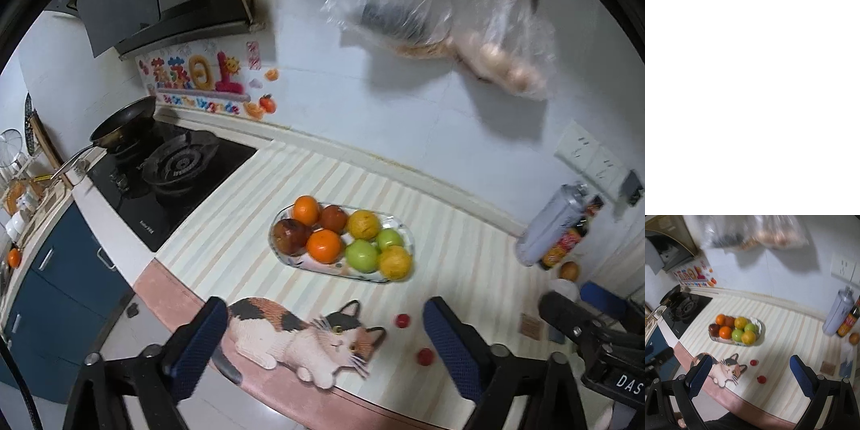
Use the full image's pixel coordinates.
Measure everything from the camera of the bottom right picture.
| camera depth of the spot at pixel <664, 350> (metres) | 0.113 |
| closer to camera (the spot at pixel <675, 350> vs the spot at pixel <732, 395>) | spot at pixel <732, 395> |
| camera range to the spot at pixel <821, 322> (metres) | 0.441 |
